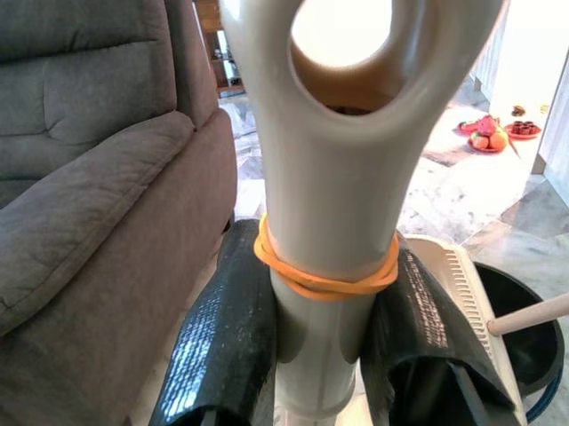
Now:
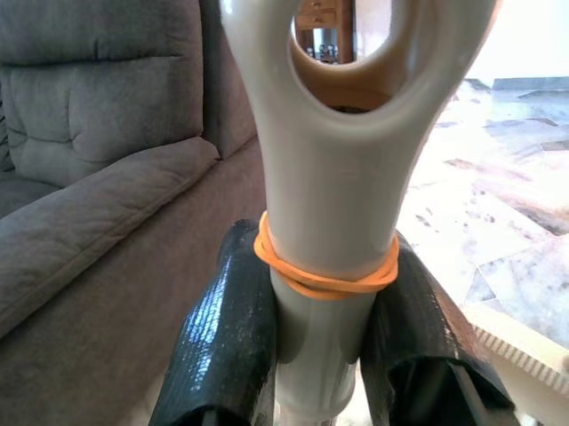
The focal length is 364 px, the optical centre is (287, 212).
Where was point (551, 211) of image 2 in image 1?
[442, 152]
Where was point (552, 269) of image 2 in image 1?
[451, 189]
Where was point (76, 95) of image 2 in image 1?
[53, 84]
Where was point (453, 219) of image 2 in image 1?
hidden
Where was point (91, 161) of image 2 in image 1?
[76, 144]
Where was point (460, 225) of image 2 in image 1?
hidden
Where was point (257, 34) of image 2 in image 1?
on the gripper
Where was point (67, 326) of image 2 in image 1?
[123, 258]
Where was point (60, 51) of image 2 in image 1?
[31, 43]
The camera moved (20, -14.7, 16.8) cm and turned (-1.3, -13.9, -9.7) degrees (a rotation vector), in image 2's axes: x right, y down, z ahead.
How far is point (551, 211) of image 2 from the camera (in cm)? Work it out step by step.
Match in image 1: (442, 152)
Lens distortion: small
With the camera's turn undone = (442, 152) rotated by (1.3, 13.9, 9.7) degrees = (572, 173)
Disparity in y = 173 − 211 = -38 px
Pixels from centre = 173 − 212 = -39 px
Depth = (focal length × move down − pixels from centre × move ahead) ÷ disparity = (364 × (-14.7) − (-39) × 16.8) ÷ (-38) = (-5350.8 − (-655.2)) ÷ (-38) = -4695.6 ÷ (-38) = 123.6 cm
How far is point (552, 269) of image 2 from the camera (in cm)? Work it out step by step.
Match in image 1: (451, 189)
Lens distortion: small
With the camera's turn undone = (451, 189) rotated by (1.3, 13.9, 9.7) degrees = (575, 217)
Disparity in y = 217 − 269 = -52 px
Pixels from centre = 217 − 212 = 5 px
Depth = (focal length × move down − pixels from centre × move ahead) ÷ disparity = (364 × (-14.7) − 5 × 16.8) ÷ (-52) = (-5350.8 − 84) ÷ (-52) = -5434.8 ÷ (-52) = 104.5 cm
